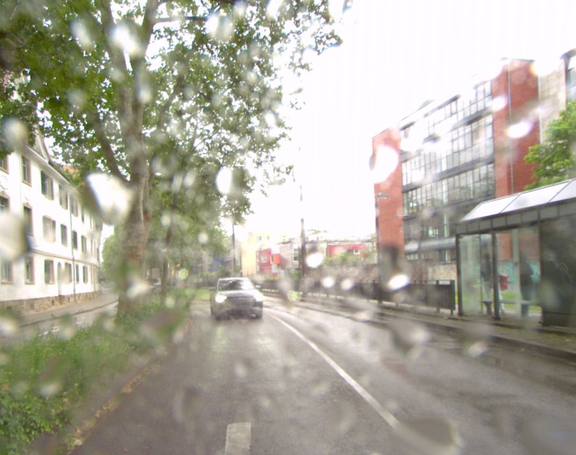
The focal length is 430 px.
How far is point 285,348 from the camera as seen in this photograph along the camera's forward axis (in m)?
9.60

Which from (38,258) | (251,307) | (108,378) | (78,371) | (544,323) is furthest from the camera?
(38,258)

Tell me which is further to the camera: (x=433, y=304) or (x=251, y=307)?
(x=251, y=307)

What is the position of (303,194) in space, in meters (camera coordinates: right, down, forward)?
(0.78, -2.13, 29.61)

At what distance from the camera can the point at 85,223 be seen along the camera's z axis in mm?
40490

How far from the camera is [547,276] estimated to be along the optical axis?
9310mm

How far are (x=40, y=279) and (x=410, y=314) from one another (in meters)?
22.5

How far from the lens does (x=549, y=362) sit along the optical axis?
766 centimetres

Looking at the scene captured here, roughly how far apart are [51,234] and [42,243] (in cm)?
260

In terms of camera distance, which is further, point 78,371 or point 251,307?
point 251,307

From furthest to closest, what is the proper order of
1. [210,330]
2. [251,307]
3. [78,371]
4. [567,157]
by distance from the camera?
1. [567,157]
2. [251,307]
3. [210,330]
4. [78,371]

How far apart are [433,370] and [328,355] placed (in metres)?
2.26

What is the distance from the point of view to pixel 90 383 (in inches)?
189

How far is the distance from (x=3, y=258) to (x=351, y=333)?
749 inches

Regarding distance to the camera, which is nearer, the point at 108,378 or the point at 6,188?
the point at 108,378

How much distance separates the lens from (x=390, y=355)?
858 centimetres

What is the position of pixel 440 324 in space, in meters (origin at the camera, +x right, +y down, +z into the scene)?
(4.16, 2.75, 12.11)

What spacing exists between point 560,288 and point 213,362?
7.12 metres

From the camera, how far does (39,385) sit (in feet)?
17.1

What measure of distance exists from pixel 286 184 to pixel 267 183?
0.86 m

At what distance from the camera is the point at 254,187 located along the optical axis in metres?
19.3

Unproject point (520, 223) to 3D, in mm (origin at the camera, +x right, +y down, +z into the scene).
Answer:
(5081, -18, 10129)

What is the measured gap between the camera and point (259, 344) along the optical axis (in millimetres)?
10261
